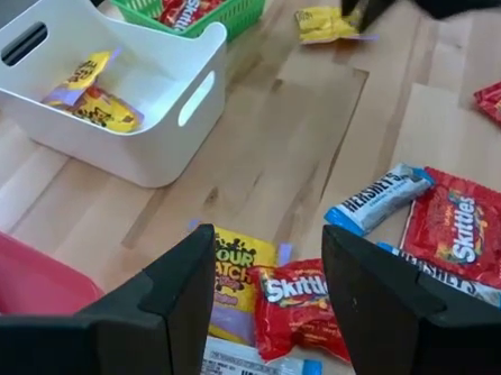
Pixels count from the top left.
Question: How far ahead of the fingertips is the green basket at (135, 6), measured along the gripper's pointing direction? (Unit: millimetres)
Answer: Roughly 348 mm.

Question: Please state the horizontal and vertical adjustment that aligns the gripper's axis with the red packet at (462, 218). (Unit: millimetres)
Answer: Right 159 mm, down 67 mm.

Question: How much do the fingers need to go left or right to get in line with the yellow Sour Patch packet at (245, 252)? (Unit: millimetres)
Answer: Left 4 mm.

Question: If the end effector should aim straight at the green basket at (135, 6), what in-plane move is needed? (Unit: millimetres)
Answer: Left 125 mm, up 97 mm.

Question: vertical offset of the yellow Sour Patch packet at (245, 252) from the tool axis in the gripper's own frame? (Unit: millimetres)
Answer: Down 85 mm.

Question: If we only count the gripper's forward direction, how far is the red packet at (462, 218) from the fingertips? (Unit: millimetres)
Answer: Roughly 149 mm.

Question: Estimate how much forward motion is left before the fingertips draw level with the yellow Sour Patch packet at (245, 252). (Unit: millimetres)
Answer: Roughly 131 mm.

